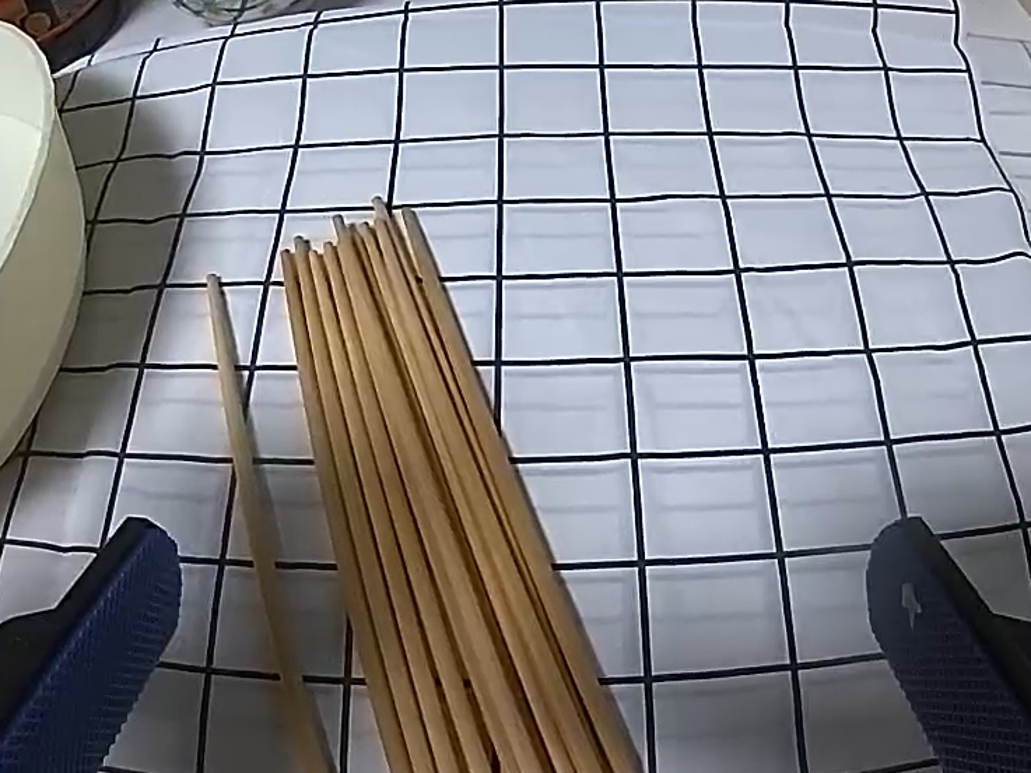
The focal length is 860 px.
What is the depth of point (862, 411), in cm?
29.9
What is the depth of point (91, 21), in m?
0.435
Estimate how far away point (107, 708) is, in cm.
8.5
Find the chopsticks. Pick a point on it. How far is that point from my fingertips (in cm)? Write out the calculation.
Where the fingertips would meet: pixel (532, 547), depth ≈ 12.9 cm
Chopsticks: pixel (449, 517), depth ≈ 28.1 cm
Forward = object depth − fingertip depth = 28.1 − 12.9 = 15.2 cm
Right of the fingertips ≈ -2.6 cm
Down from the fingertips ≈ 3.3 cm
Distance = √(forward² + right² + down²) = √(15.2² + (-2.6)² + 3.3²) = 15.8 cm
